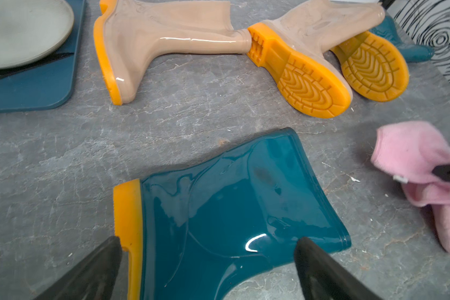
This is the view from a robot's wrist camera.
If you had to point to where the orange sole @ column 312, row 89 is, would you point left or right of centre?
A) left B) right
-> B)
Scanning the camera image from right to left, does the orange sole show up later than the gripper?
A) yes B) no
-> B)
